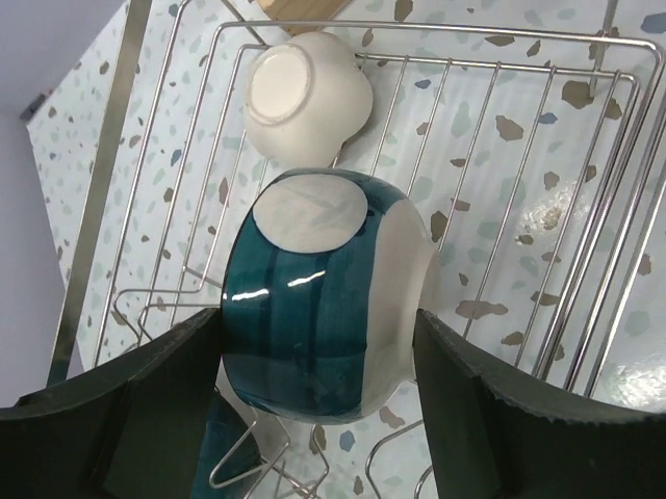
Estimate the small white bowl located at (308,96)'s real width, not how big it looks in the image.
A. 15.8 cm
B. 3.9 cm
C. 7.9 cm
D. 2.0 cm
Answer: C. 7.9 cm
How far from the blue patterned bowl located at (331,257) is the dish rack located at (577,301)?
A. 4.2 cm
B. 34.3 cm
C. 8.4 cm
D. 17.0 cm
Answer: D. 17.0 cm
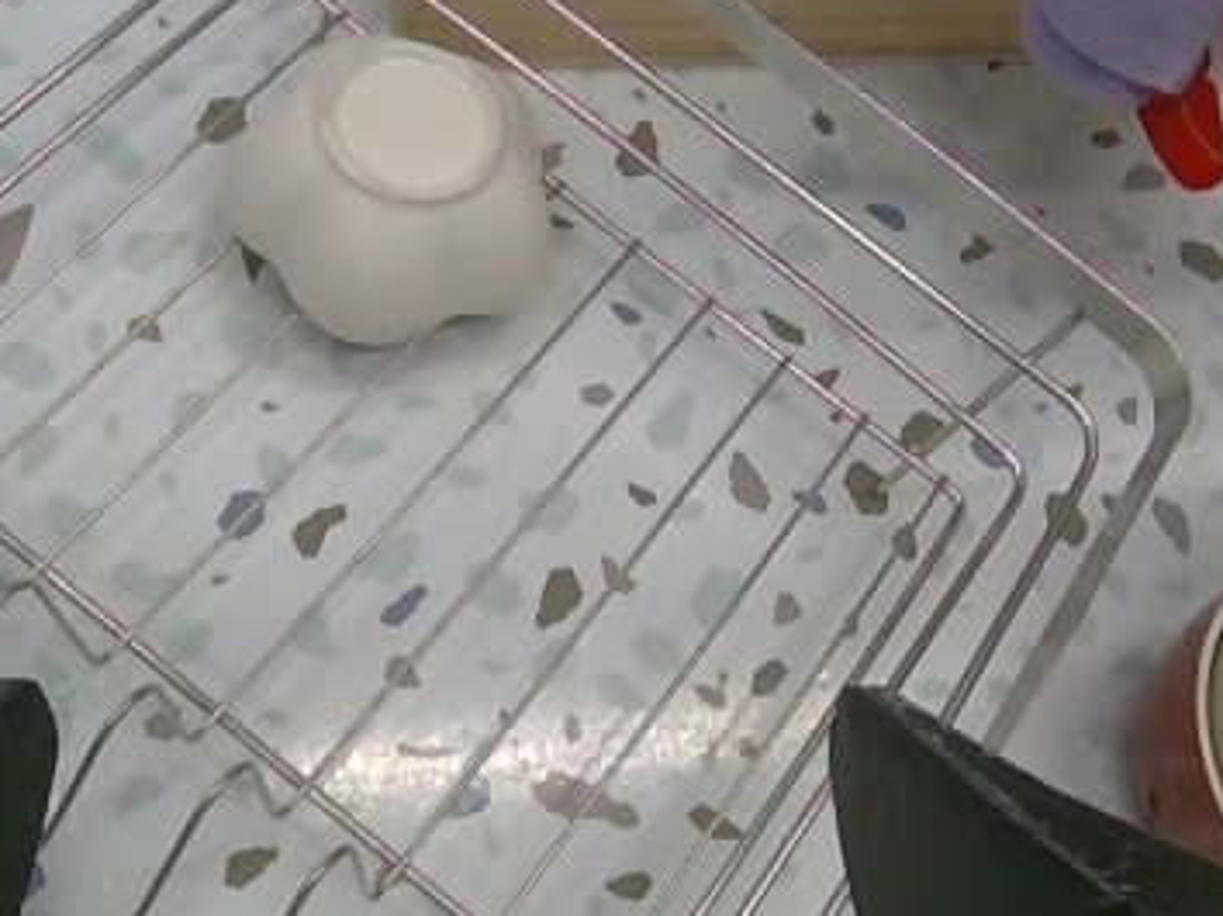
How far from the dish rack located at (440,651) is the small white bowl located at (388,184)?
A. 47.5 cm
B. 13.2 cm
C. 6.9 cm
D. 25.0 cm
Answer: B. 13.2 cm
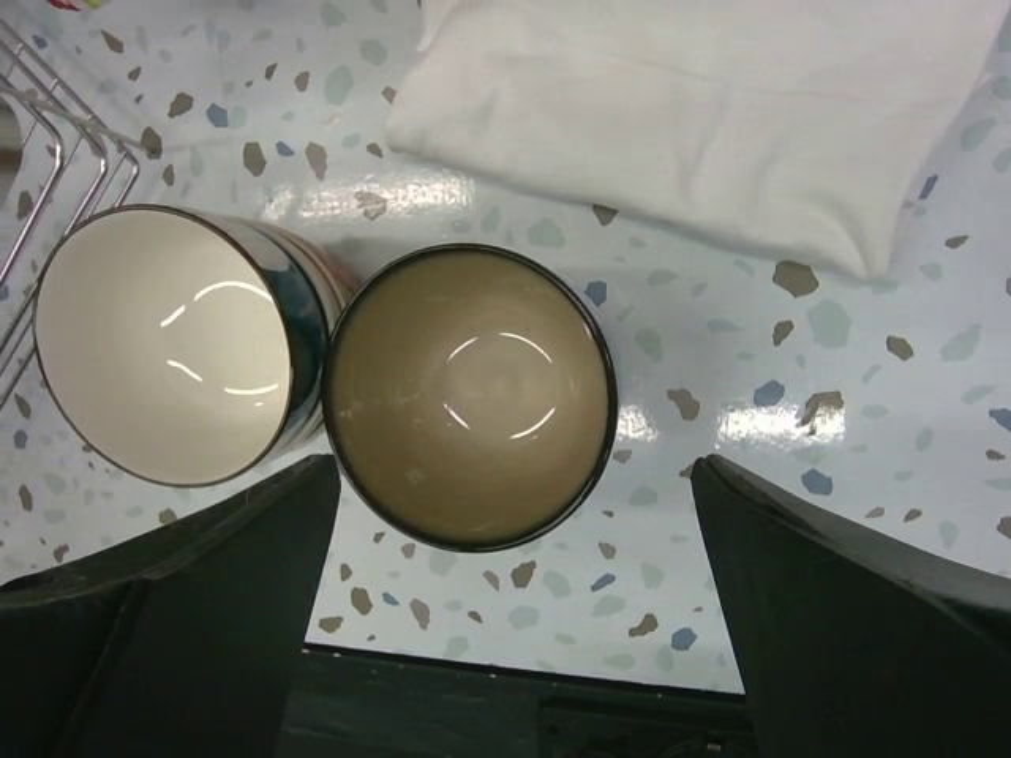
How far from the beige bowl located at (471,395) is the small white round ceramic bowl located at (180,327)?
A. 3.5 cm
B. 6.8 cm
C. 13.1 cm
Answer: C. 13.1 cm
